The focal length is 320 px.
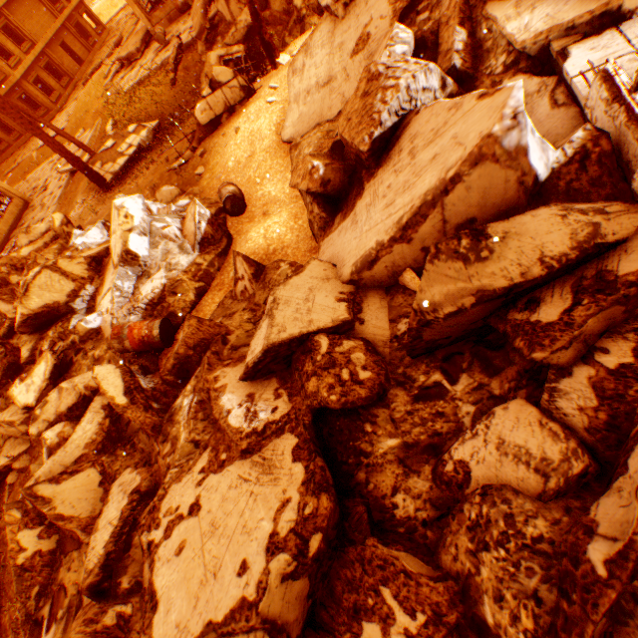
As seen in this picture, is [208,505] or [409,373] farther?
[409,373]

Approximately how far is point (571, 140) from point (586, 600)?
3346 mm

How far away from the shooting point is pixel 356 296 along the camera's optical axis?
4.13 meters

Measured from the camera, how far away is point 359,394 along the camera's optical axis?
312 centimetres

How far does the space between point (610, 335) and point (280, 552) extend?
295cm

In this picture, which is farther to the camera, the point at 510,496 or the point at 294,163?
the point at 294,163

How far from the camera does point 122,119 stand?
16828 millimetres

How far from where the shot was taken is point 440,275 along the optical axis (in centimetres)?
261

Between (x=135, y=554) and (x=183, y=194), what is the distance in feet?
30.2

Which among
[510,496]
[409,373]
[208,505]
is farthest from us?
[409,373]

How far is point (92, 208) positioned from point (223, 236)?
10726mm

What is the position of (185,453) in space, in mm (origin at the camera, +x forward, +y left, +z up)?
(3730, 1556, -1568)

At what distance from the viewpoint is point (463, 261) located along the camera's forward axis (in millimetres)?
2564

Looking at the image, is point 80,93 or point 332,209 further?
point 80,93

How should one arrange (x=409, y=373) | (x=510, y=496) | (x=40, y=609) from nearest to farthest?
1. (x=510, y=496)
2. (x=409, y=373)
3. (x=40, y=609)

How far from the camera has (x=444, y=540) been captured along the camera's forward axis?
2500mm

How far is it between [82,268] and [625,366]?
9442 millimetres

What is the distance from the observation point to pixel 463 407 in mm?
2984

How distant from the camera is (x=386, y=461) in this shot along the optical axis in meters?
3.01

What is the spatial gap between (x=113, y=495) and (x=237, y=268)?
366cm

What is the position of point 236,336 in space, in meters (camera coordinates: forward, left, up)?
(4.96, 1.28, -0.27)

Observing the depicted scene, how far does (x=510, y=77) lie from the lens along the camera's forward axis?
4.29 metres

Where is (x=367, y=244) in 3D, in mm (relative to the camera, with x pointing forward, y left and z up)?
(3873, -587, 902)
